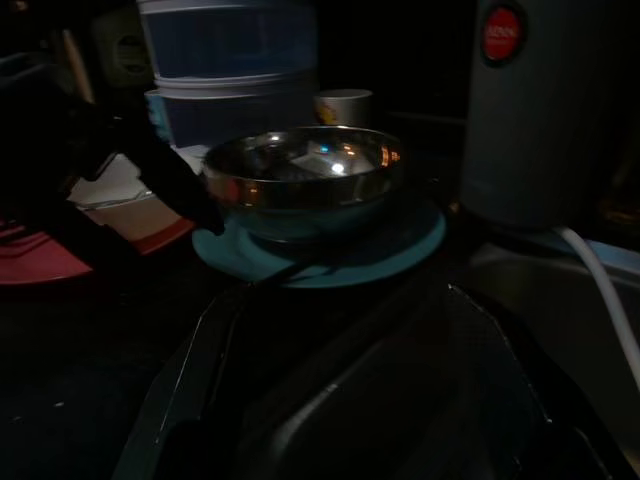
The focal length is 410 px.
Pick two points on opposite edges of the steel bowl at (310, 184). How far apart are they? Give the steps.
Actual span ≈ 15.0 cm
Edge pixels: (210, 192), (402, 177)
Apparent span = √((402 − 210)² + (192 − 177)²) = 193 px
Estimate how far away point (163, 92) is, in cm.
54.5
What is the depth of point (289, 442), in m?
0.216
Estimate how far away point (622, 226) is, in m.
0.346
